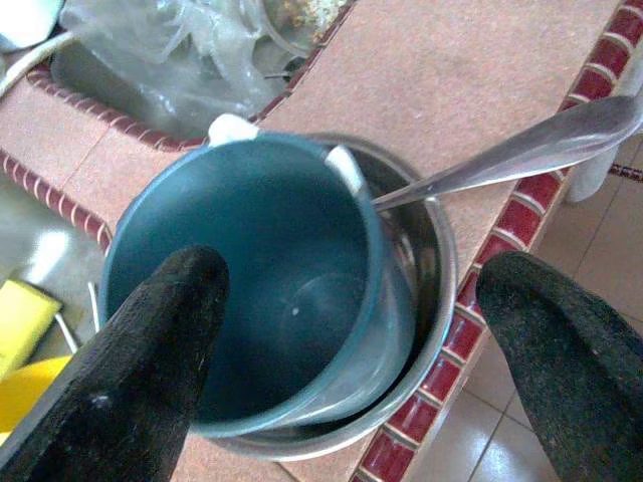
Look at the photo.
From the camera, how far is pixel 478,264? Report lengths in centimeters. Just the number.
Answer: 17.5
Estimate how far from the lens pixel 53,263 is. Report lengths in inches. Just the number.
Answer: 18.9
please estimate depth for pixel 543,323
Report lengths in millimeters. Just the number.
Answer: 75
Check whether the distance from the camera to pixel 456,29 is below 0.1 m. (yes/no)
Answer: No
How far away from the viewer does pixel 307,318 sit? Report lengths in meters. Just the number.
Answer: 0.173
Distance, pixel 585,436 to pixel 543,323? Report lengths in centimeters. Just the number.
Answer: 1.9
